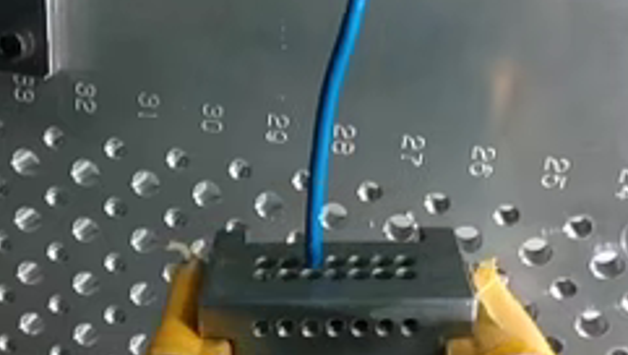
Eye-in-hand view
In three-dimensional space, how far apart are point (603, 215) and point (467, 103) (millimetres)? 50
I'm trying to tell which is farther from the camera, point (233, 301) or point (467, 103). point (467, 103)
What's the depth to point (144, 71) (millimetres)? 232
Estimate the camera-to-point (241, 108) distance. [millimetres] 230
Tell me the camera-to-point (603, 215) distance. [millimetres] 220
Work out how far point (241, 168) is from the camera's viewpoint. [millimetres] 238
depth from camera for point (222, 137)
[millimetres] 235
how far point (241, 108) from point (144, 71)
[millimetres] 31
